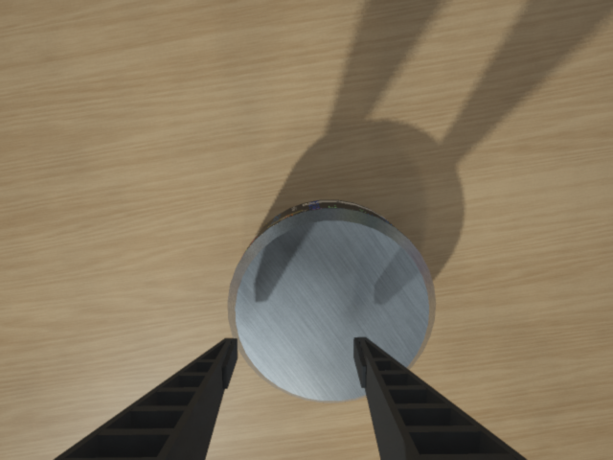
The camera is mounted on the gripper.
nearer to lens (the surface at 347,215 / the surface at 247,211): The surface at 347,215
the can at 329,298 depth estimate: 14.3 cm
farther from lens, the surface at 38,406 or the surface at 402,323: The surface at 38,406
